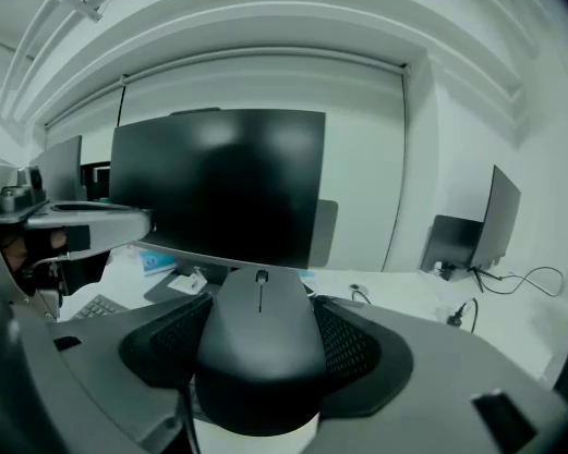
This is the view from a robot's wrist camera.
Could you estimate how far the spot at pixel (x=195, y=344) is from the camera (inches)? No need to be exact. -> 3 in
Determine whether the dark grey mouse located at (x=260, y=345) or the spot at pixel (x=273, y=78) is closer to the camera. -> The dark grey mouse located at (x=260, y=345)
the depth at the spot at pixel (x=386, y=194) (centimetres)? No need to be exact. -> 76 cm
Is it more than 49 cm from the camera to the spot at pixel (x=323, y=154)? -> No
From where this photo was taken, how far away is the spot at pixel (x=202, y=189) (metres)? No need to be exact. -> 0.29 m
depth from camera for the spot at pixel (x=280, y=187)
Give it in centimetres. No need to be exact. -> 29 cm
